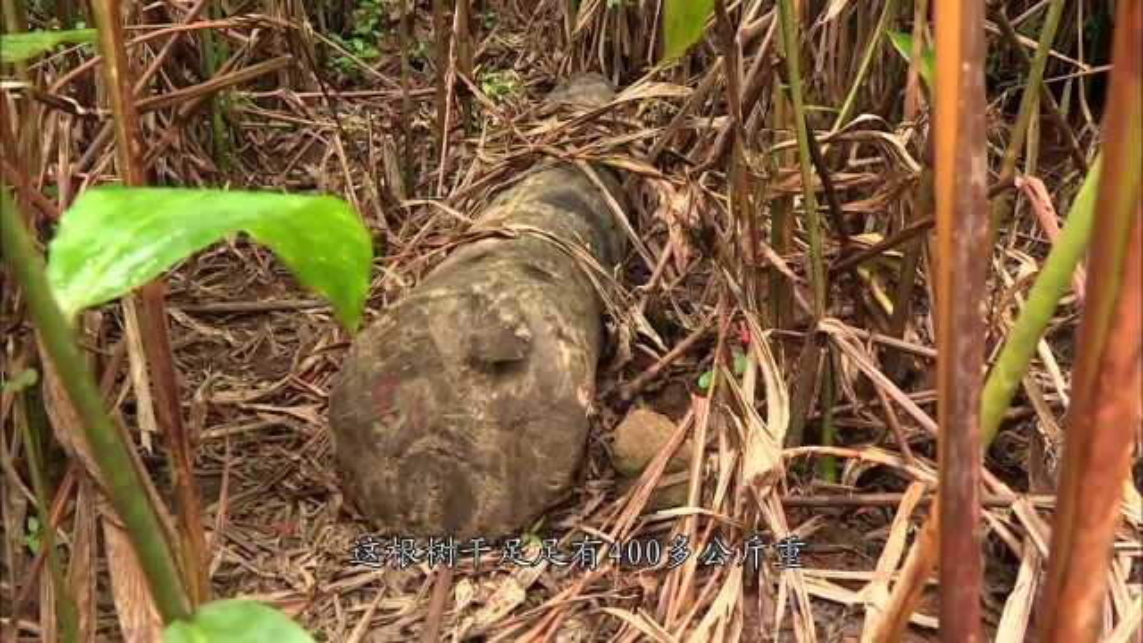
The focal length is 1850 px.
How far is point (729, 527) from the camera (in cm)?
325.2
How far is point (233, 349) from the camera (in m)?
4.29
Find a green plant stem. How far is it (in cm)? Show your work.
Position in the image: (1038, 308)
Endpoints: (981, 443), (1099, 158)
Size in the image = √((1099 − 981)² + (443 − 158)²) = 308 px
Physical size ≈ 31.7 cm
Distance = focal length × physical size / size in the image = 1850 × 31.7 / 308 = 190.4 cm
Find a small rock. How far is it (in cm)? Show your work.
Position in the image: (645, 449)
Endpoints: (627, 413), (675, 506)
Size in the image = √((675 − 627)² + (506 − 413)²) = 105 px
Physical size ≈ 21.1 cm
Distance = focal length × physical size / size in the image = 1850 × 21.1 / 105 = 371.8 cm
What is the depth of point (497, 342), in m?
3.55
